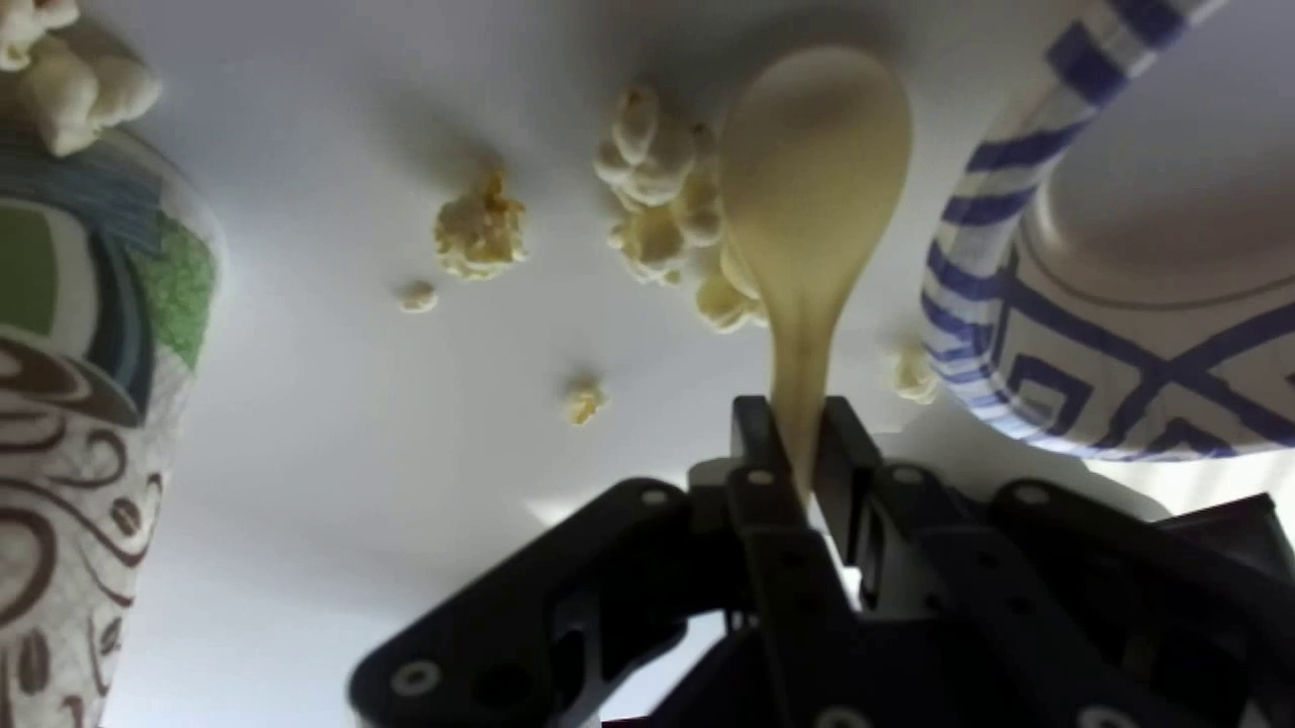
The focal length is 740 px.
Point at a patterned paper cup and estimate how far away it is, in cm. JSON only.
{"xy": [109, 234], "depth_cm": 12.7}
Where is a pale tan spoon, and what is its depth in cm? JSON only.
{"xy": [815, 140], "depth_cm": 13.4}
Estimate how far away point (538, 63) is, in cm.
13.1
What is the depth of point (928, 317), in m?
0.138
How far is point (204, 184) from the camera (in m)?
0.150
